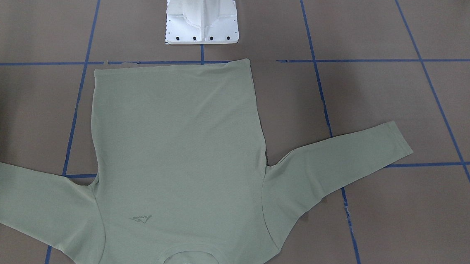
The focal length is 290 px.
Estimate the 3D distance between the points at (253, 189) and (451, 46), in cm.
95.7
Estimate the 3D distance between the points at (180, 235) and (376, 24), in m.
1.06
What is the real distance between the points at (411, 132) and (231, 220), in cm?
64.5
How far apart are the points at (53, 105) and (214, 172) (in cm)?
55.7
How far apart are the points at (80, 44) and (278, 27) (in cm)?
72.2
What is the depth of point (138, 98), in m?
0.92
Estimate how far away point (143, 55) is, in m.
1.01
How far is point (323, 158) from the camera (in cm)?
86.5
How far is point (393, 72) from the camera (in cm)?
101.5
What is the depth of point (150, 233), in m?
0.75
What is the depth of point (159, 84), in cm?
95.2
